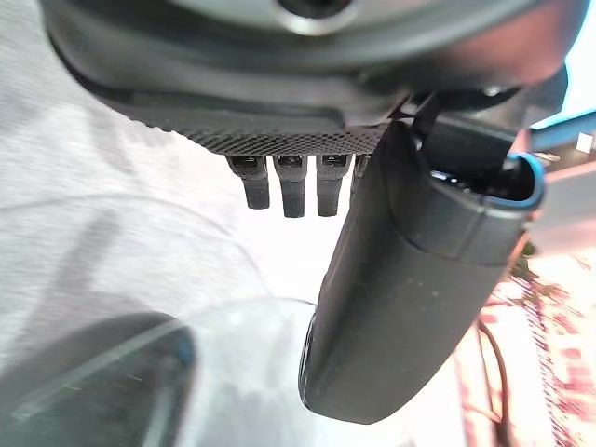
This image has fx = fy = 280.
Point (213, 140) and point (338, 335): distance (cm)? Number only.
7.1
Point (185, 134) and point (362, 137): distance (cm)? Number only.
5.2
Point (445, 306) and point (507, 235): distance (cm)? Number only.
1.9
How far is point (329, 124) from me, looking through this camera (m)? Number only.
0.066
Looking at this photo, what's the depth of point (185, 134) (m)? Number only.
0.079
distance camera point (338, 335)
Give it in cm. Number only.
6.9
